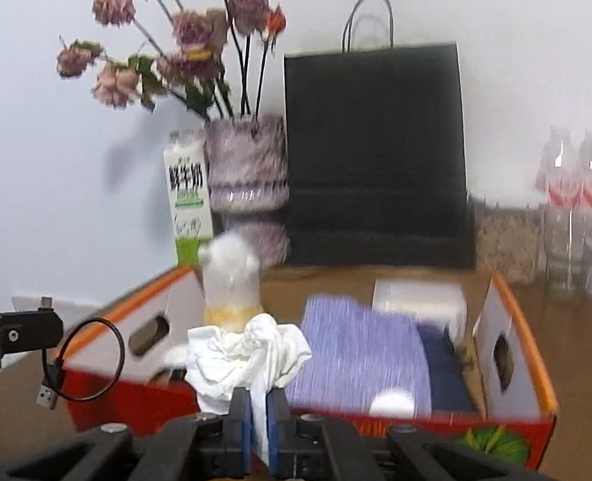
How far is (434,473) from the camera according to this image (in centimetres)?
6.5

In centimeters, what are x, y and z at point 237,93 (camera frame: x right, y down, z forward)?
(-8.8, -23.5, 64.2)

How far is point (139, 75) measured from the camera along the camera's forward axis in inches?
23.17

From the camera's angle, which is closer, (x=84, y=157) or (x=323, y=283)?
(x=323, y=283)

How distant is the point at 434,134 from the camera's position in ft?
1.740

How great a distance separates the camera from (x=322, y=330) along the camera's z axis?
307mm

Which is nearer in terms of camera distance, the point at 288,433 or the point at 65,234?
the point at 288,433

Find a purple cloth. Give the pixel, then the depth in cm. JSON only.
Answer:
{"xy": [362, 353], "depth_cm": 28.6}

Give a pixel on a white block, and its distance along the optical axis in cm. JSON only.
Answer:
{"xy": [419, 304], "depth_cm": 35.4}

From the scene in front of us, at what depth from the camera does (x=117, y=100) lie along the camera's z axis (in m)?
0.559

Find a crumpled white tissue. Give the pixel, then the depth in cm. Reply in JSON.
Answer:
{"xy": [248, 362], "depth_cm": 14.6}

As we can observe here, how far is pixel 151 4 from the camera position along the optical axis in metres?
0.733

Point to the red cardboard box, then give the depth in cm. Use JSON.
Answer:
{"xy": [508, 433], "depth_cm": 18.1}

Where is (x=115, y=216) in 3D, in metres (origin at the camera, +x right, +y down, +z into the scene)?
(-0.405, -0.062, 0.900)

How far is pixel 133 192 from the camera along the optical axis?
0.867 m

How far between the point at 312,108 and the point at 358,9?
0.694 ft

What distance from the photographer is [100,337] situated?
12.31 inches

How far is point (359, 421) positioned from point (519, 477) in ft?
0.488

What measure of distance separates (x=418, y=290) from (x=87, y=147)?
81.8 cm

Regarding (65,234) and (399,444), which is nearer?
(399,444)

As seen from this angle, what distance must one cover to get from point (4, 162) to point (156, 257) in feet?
1.974
